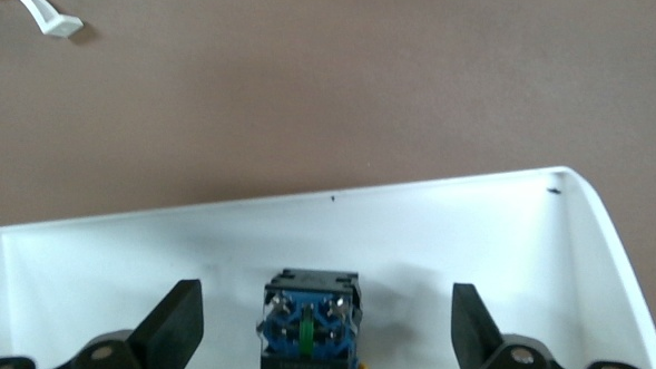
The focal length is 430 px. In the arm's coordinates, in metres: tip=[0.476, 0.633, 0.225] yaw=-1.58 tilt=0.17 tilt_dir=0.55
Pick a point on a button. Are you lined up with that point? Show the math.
Button: pixel (310, 333)
Where the gripper would land: (332, 286)
Offset right in the image ≈ -0.008 m
Offset up in the image ≈ -0.015 m
Image right, in the arm's axes = (cos(yaw), sin(yaw)) = (cos(-1.58), sin(-1.58)) = (-0.009, -1.000)
Image up, in the arm's axes = (-sin(yaw), cos(yaw)) = (1.000, -0.009)
Move = offset right * image right + offset up * image up = -0.008 * (-0.009, -1.000) + (-0.015) * (1.000, -0.009) = (-0.015, 0.008) m
Goal = tip + move = (0.476, 0.633) + (-0.015, 0.008) = (0.461, 0.641) m
Distance to move = sqrt((-0.015)^2 + 0.008^2) = 0.017 m
Lined up (within 0.02 m)? 0.017 < 0.02, so yes
